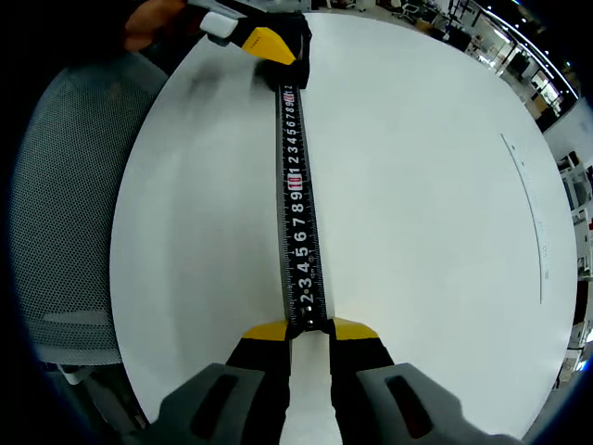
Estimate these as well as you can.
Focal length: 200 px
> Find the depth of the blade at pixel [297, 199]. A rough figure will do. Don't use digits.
One hundred thirty-four millimetres
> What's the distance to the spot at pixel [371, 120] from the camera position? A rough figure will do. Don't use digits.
One hundred sixty-eight millimetres
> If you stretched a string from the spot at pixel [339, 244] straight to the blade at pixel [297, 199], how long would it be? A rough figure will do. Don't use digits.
Forty-three millimetres
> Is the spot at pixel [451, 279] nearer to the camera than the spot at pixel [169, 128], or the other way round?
The spot at pixel [451, 279]
